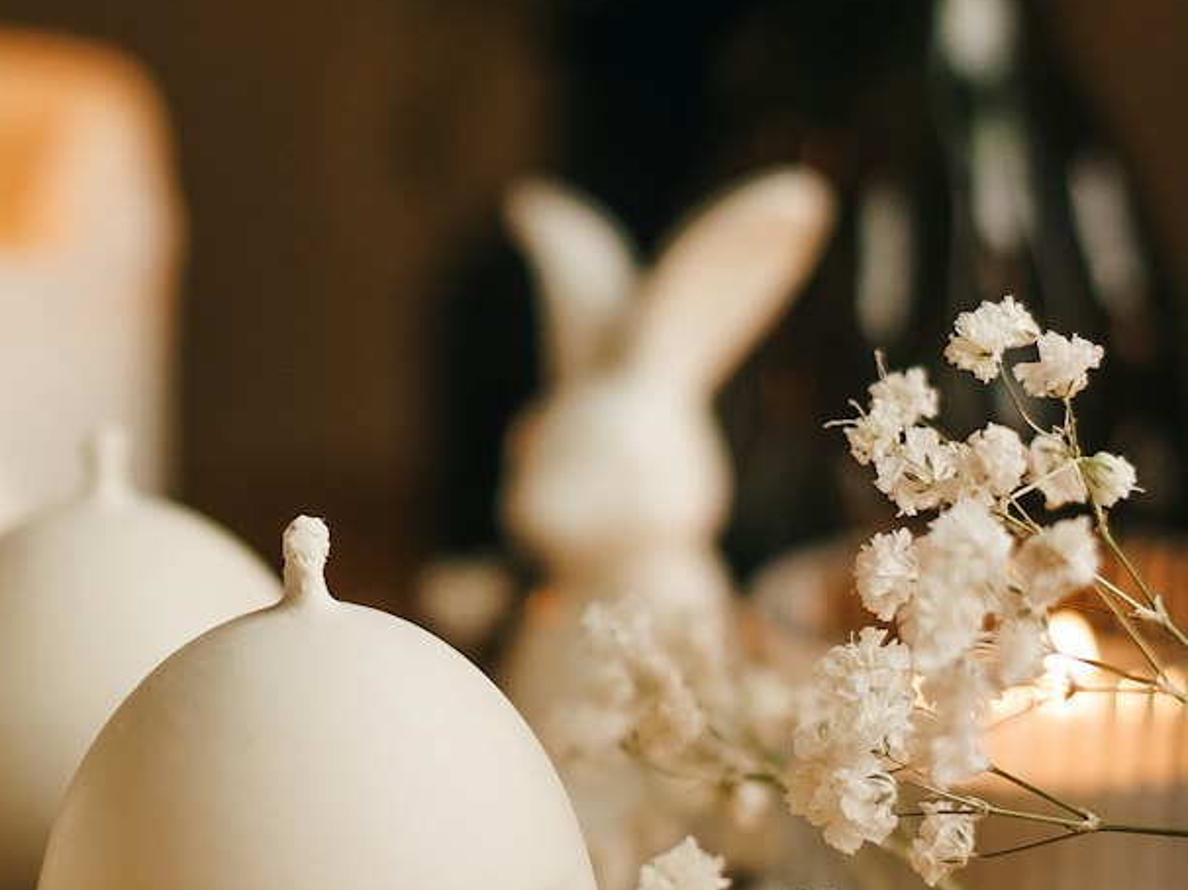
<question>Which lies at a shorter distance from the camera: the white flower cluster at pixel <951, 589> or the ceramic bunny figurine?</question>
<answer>white flower cluster</answer>
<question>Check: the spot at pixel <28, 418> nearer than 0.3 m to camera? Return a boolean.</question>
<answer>False</answer>
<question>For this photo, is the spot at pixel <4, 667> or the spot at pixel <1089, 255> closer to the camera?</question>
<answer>spot at pixel <4, 667></answer>
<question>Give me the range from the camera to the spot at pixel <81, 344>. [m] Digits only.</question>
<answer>0.597</answer>
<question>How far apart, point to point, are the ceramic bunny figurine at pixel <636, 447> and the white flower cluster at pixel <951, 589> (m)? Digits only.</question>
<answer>0.115</answer>
